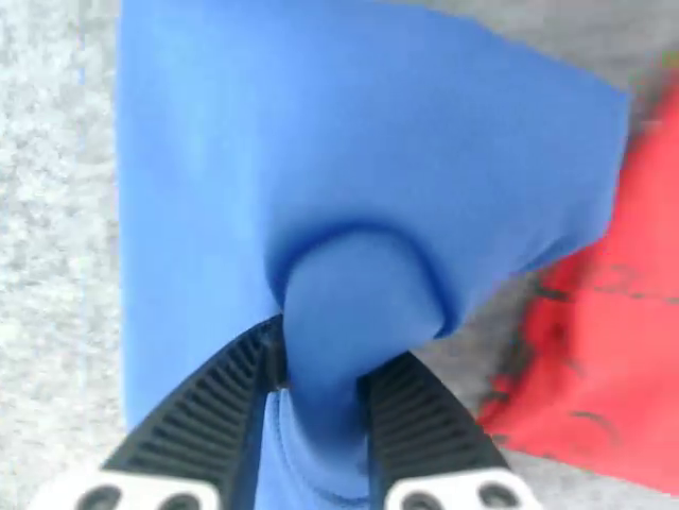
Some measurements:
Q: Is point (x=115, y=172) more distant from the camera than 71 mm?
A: Yes.
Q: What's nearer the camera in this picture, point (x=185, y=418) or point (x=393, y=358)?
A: Point (x=185, y=418).
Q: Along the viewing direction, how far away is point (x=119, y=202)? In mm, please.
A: 175 mm.
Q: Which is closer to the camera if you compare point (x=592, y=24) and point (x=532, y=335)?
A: Point (x=592, y=24).
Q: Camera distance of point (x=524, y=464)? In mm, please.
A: 214 mm.
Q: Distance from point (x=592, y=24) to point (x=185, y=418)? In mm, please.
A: 165 mm.
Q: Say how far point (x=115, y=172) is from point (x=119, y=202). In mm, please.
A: 11 mm.
